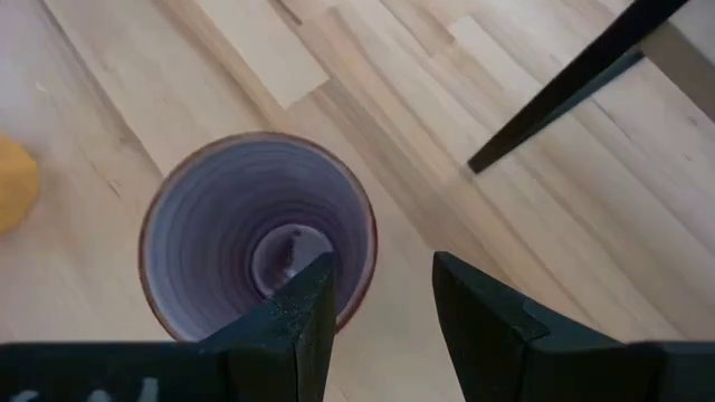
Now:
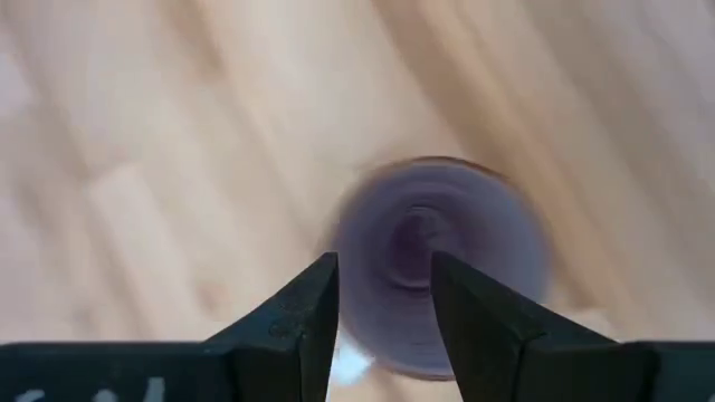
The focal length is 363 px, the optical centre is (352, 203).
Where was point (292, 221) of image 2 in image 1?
out of view
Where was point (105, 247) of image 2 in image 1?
out of view
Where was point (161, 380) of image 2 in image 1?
on the gripper
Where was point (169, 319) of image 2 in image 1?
out of view
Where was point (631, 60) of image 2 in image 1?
out of view
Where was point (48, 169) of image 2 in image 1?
out of view
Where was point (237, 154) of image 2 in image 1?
out of view
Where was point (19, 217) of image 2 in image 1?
out of view
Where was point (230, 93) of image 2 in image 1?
out of view
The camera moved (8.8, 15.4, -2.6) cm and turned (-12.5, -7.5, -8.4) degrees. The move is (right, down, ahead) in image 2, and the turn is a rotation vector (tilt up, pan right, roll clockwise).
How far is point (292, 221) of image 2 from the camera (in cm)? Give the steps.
Match in image 1: out of view, so can't triangulate
Depth: about 24.8 cm
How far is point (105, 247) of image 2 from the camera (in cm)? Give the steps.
Match in image 1: out of view, so can't triangulate
Depth: about 26.0 cm
